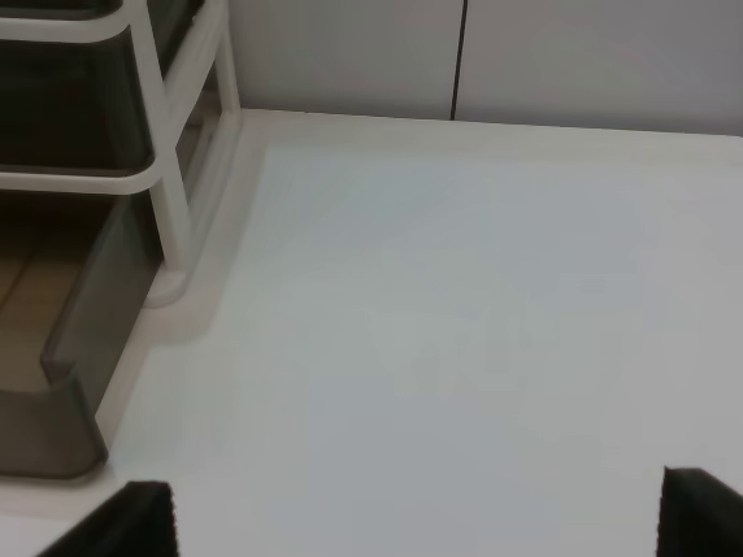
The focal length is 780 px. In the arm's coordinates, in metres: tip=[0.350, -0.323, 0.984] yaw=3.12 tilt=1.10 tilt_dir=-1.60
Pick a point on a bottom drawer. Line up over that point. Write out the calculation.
Bottom drawer: pixel (69, 262)
Going straight down, the gripper lands: below the image
Offset right in the image ~ -0.194 m
Offset up in the image ~ 0.279 m
Image right, in the arm's axes = (cos(yaw), sin(yaw)) = (cos(3.12), sin(3.12)) = (-1.000, 0.022)
Image up, in the arm's axes = (-sin(yaw), cos(yaw)) = (-0.022, -1.000)
Move = offset right * image right + offset up * image up = -0.194 * (-1.000, 0.022) + 0.279 * (-0.022, -1.000) = (0.188, -0.283) m
Goal = tip + move = (0.350, -0.323) + (0.188, -0.283) = (0.538, -0.606) m
Distance to move = sqrt(0.188**2 + (-0.283)**2) = 0.340 m
Lined up to begin with (within 0.02 m)? 0.340 >= 0.02, so no
